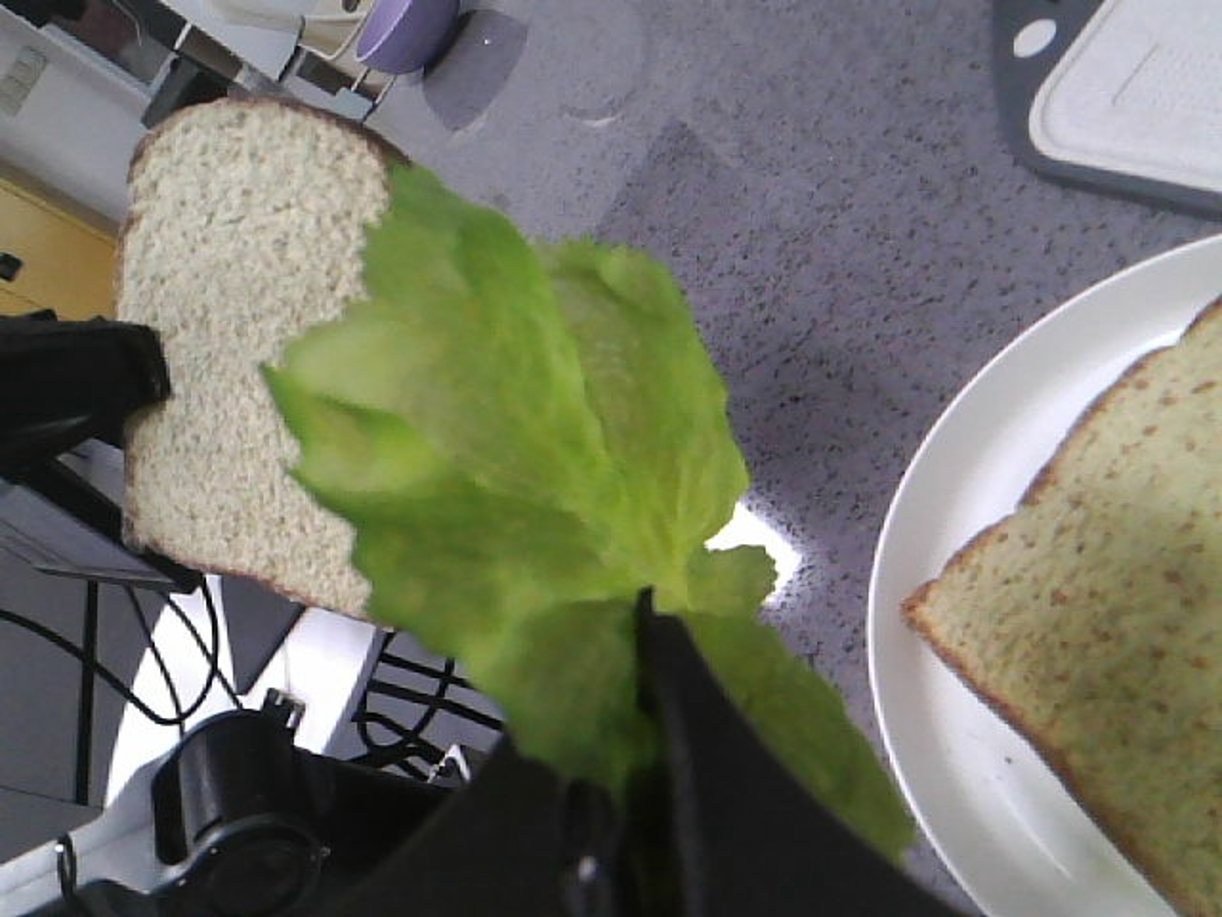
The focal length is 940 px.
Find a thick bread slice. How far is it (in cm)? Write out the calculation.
Position in the image: (256, 195)
Opposite edges: (235, 572), (262, 101)
Size in pixels = sqrt((262 - 235)**2 + (572 - 101)**2) = 472 px
Real size ~ 13.6 cm
Distance = focal length * real size / size in pixels = 940 * 13.6 / 472 = 27.1 cm
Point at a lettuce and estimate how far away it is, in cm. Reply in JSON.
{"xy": [510, 421], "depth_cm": 9.5}
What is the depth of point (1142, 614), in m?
0.207
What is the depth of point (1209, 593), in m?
0.195
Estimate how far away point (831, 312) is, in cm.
37.2
